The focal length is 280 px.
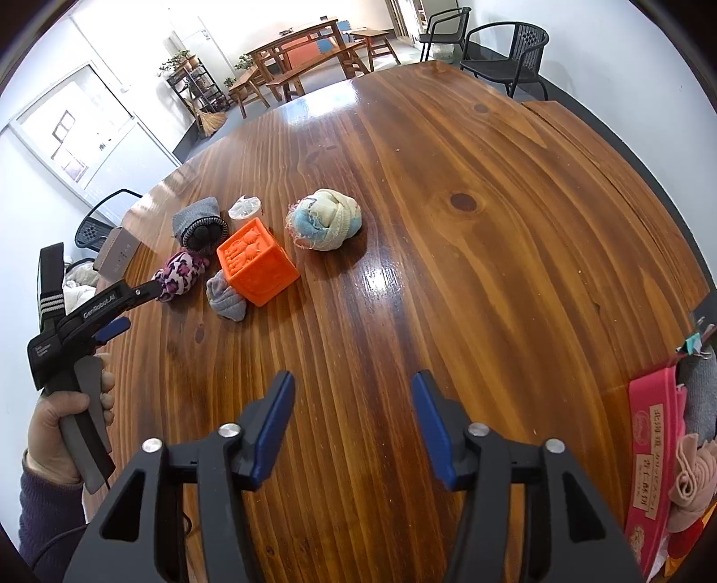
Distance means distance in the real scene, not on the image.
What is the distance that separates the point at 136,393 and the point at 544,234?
0.514m

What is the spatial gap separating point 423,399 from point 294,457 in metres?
0.148

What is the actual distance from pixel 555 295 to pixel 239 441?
23.6 cm

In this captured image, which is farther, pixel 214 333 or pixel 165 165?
pixel 165 165

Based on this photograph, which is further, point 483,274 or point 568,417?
point 483,274

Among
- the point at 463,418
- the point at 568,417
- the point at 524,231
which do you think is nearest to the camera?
the point at 463,418

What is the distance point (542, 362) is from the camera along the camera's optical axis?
0.168 meters

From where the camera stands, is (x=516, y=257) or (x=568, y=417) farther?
(x=516, y=257)

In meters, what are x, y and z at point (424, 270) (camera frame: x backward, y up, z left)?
(-0.228, 0.030, -0.061)

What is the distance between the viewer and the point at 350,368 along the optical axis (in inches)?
8.36

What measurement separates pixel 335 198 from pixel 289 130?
0.301m

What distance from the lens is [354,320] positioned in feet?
0.748

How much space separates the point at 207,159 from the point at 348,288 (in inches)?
20.46

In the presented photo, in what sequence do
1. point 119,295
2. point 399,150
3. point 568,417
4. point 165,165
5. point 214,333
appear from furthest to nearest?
point 165,165, point 399,150, point 214,333, point 119,295, point 568,417

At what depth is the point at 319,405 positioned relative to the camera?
207 mm

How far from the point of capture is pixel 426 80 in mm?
391

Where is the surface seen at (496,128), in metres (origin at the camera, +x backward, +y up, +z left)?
(-0.282, 0.244, -0.198)

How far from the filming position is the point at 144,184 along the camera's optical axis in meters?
1.883

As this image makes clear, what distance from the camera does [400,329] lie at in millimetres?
213

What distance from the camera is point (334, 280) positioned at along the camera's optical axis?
25.1 centimetres

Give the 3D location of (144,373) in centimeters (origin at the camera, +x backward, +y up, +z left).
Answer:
(-28.4, -9.2, 28.0)

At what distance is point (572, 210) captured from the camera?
204mm

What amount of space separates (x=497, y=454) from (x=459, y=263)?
7.24 inches
